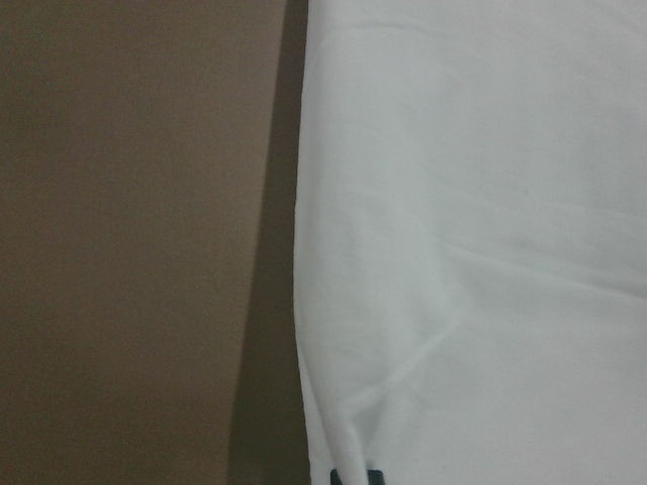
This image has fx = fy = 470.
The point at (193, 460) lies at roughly 0.155 meters from the camera.
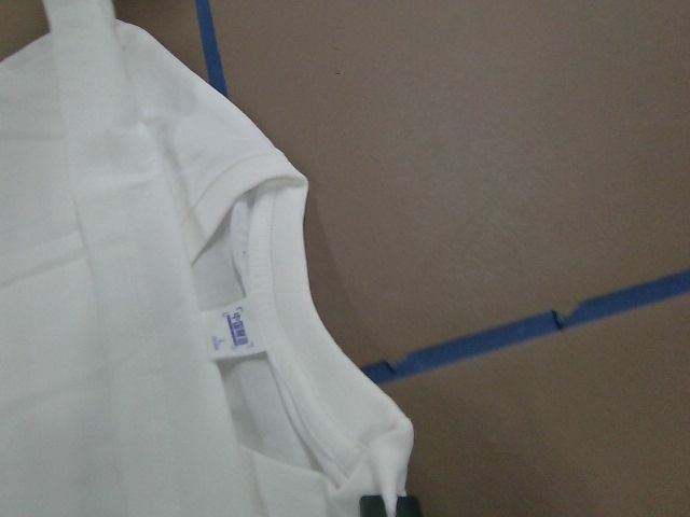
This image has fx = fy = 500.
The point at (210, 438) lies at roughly 0.212 meters from the camera.
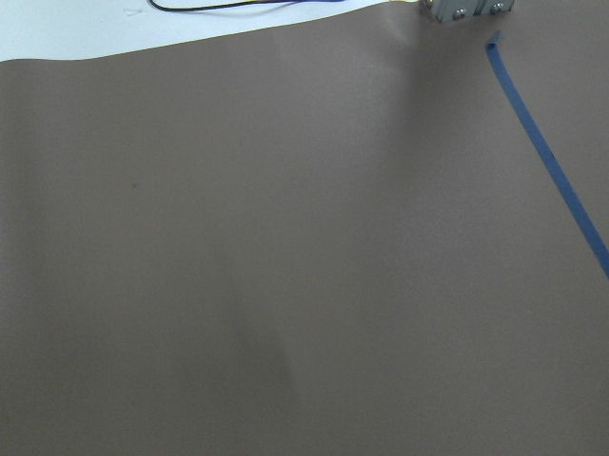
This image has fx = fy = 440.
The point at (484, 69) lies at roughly 0.339 meters from the camera.
